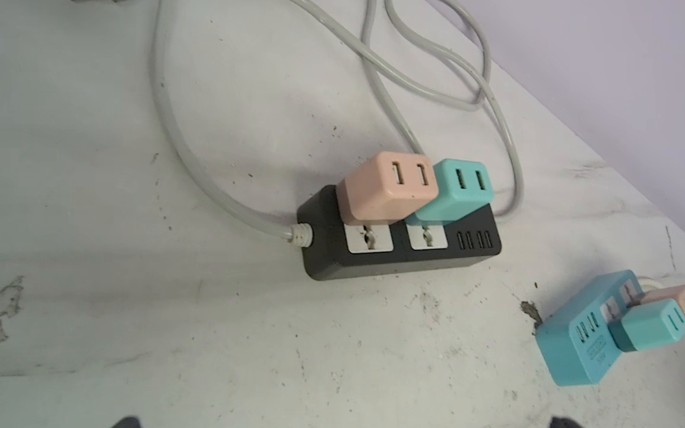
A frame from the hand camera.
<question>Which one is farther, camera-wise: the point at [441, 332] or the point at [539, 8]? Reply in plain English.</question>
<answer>The more distant is the point at [539, 8].</answer>
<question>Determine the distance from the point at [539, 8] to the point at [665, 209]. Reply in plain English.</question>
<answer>It comes to 407 mm.</answer>
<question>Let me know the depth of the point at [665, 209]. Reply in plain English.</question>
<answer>Somewhere near 630 mm.</answer>
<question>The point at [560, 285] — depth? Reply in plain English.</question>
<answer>About 391 mm.</answer>
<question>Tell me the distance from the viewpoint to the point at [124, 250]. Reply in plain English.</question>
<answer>Approximately 203 mm.</answer>
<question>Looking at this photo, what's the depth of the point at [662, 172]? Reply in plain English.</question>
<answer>Somewhere near 576 mm.</answer>
